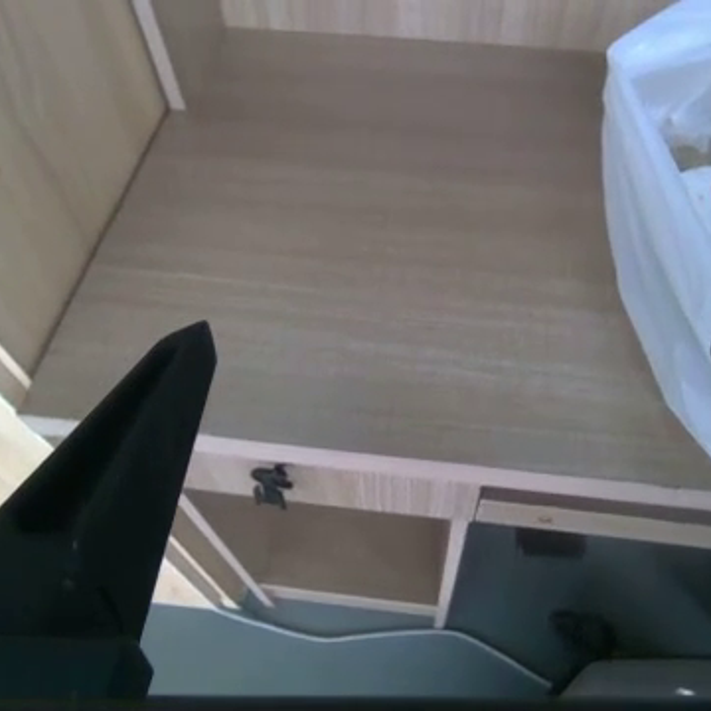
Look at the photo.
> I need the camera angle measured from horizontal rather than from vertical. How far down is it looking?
56°
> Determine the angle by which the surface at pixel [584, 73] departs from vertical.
90°
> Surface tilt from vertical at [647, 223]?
0°
